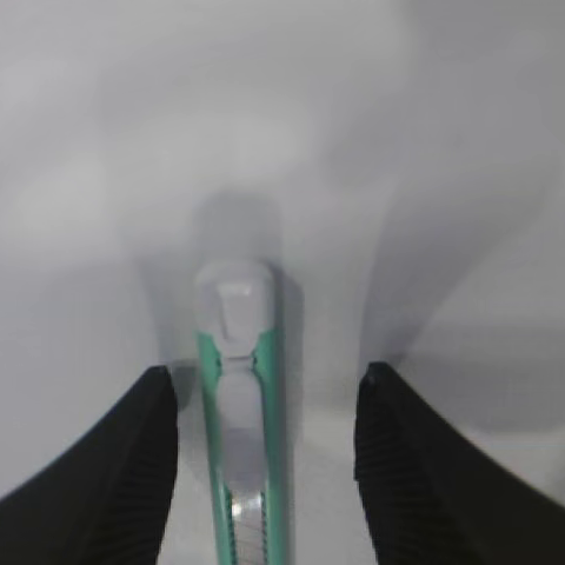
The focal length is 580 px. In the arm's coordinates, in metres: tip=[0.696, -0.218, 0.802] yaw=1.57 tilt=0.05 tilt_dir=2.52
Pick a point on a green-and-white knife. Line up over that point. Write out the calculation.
Green-and-white knife: at (240, 401)
Going straight down, the gripper lands at: (263, 381)
Gap right in the image ~ -0.005 m
Gap up in the image ~ 0.001 m
Image right, in the arm's axes = (cos(yaw), sin(yaw)) = (cos(1.57), sin(1.57)) = (0.001, 1.000)
Image up, in the arm's axes = (-sin(yaw), cos(yaw)) = (-1.000, 0.001)
Move = gap right * image right + gap up * image up = -0.005 * (0.001, 1.000) + 0.001 * (-1.000, 0.001) = (-0.001, -0.005) m
New position = tip + move = (0.696, -0.218) + (-0.001, -0.005) = (0.695, -0.223) m
Distance to move = sqrt((-0.001)**2 + (-0.005)**2) = 0.005 m
Already lined up (within 0.02 m)? 0.005 < 0.02, so yes
